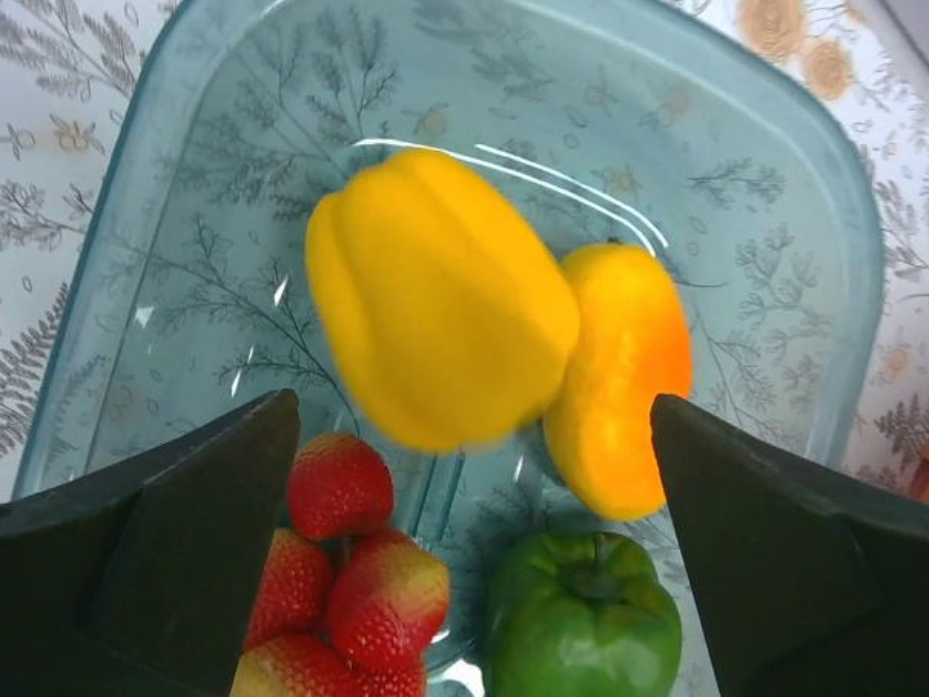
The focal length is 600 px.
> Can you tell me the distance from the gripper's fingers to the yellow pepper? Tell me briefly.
3.6cm, roughly.
